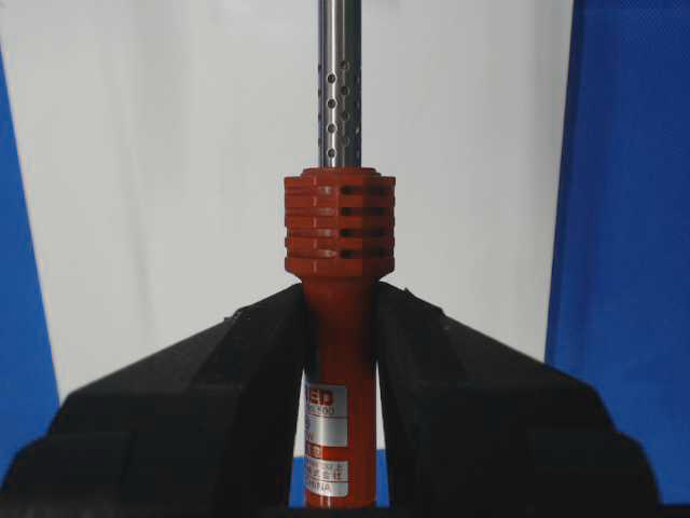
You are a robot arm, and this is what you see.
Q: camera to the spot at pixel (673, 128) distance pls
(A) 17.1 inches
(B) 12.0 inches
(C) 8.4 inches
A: (B)
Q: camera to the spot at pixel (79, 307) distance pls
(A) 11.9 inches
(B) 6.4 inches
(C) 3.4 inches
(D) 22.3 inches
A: (A)
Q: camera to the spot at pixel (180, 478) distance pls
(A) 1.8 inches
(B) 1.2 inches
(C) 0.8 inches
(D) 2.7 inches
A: (D)
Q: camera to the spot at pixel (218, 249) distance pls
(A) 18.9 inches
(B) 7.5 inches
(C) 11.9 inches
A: (C)
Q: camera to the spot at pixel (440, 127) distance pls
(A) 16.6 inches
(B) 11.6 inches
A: (B)
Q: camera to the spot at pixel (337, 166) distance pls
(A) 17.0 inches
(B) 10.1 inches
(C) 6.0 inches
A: (C)
